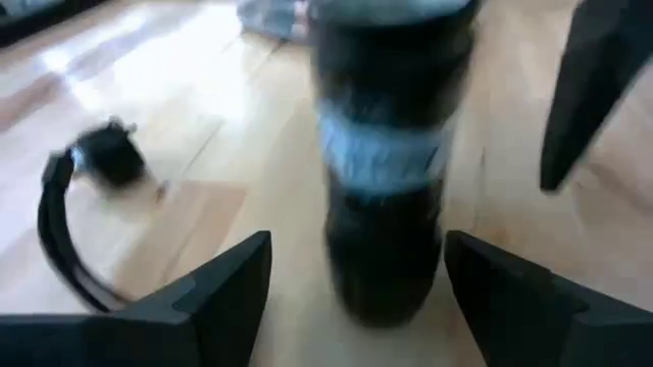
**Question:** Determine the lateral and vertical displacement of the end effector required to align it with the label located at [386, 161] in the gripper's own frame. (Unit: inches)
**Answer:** right: 0.1 in, up: 1.4 in

